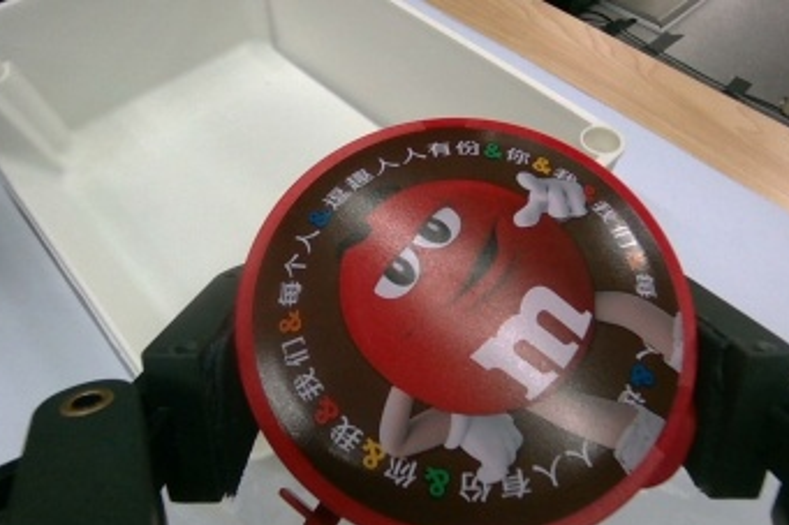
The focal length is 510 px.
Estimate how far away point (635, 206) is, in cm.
8.0
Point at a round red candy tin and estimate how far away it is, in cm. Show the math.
Pixel: (461, 322)
Opposite edges: (237, 335), (695, 335)
Span in the image = 695 - 237 = 458 px
True span ≈ 6.6 cm
Depth = focal length · true span / span in the image = 510 · 6.6 / 458 = 7.3 cm
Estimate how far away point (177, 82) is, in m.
0.351
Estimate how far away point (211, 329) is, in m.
0.073
